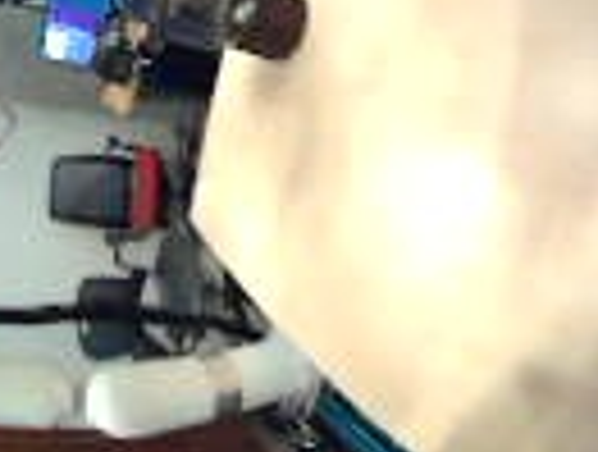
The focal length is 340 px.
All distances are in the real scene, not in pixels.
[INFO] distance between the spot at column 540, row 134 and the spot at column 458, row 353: 20.6 centimetres
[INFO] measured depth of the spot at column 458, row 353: 30.5 centimetres
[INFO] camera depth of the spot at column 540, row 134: 22.6 centimetres
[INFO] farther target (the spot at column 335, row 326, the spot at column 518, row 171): the spot at column 335, row 326
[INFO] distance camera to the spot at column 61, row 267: 183.7 centimetres
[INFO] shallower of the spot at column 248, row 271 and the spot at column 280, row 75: the spot at column 280, row 75
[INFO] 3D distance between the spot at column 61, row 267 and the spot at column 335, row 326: 200.1 centimetres
